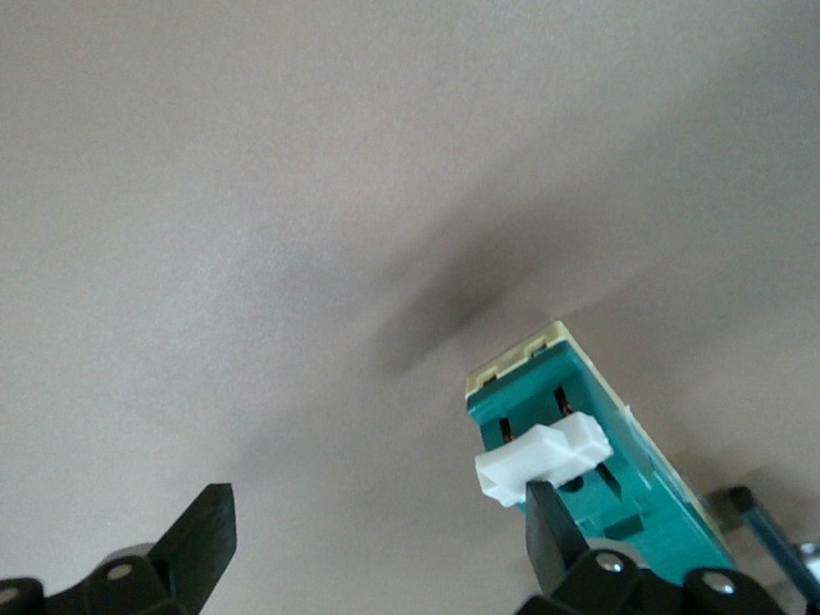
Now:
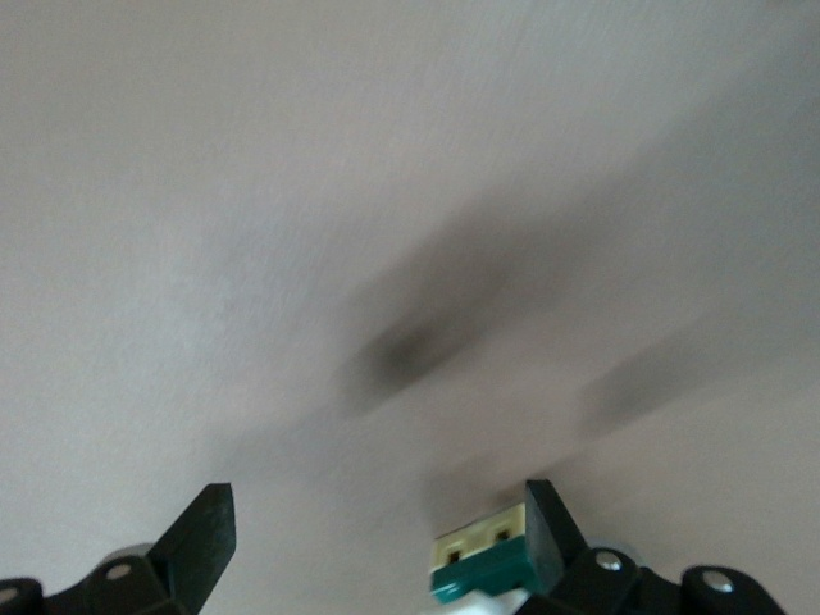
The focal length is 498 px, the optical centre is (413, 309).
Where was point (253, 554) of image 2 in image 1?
[283, 412]
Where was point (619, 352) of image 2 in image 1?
[651, 131]
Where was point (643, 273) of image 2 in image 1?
[673, 33]
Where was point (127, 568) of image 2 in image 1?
on the gripper
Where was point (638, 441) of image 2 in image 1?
[675, 234]
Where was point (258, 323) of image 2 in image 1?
[278, 141]
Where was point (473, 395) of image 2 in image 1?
[501, 198]
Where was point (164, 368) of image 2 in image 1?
[186, 205]
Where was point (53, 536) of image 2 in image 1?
[84, 413]
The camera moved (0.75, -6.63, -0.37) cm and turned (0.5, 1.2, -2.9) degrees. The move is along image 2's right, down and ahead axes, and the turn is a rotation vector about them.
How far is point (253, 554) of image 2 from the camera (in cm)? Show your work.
Match in image 1: (283, 412)
Lens distortion: small
With the camera's turn undone = (283, 412) rotated by (-0.5, -1.2, 2.9) degrees = (266, 410)
Parallax in y = 410 - 554 = -144 px
Pixels from centre = 410 - 309 = 101 px
Depth = (focal length * move down - pixels from centre * move ahead) / parallax = (498 * (-6.63) - 101 * (-0.37)) / (-144) = (-3301.74 - (-37.37)) / (-144) = -3264.37 / (-144) = 22.7 cm
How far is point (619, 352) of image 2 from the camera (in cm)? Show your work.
Match in image 1: (651, 131)
Lens distortion: small
With the camera's turn undone = (651, 131) rotated by (-0.5, -1.2, 2.9) degrees = (646, 149)
Parallax in y = 149 - 352 = -203 px
Pixels from centre = 149 - 309 = -160 px
Depth = (focal length * move down - pixels from centre * move ahead) / parallax = (498 * (-6.63) - (-160) * (-0.37)) / (-203) = (-3301.74 - 59.2) / (-203) = -3360.94 / (-203) = 16.6 cm
